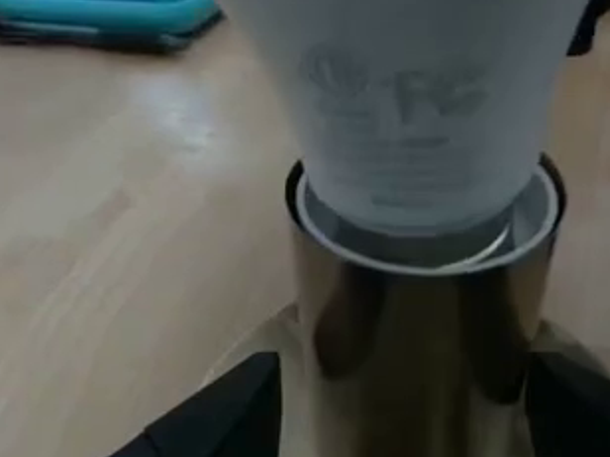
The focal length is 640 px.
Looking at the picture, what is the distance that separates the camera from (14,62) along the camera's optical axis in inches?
15.14

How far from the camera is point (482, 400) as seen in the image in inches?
4.01

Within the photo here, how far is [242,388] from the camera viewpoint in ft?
0.29

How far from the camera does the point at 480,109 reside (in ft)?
0.21

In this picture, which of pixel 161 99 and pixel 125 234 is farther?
pixel 161 99

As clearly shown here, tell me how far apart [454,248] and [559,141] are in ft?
0.65

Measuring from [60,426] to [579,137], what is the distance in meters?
0.22

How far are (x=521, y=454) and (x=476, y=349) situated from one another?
0.196 feet

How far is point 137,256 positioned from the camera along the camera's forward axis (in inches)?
8.93

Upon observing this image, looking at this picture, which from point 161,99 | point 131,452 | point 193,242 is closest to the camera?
point 131,452

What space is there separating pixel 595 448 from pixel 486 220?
0.03 metres

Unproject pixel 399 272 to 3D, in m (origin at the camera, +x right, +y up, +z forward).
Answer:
(0.012, -0.006, 0.082)

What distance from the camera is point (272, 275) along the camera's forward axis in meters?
0.21

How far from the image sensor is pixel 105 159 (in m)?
0.28

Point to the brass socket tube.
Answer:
[323,384]

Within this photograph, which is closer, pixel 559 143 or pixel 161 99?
pixel 559 143

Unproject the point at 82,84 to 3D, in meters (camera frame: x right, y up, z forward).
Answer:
(-0.117, 0.076, 0.351)

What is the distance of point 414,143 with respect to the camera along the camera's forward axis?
6.9cm
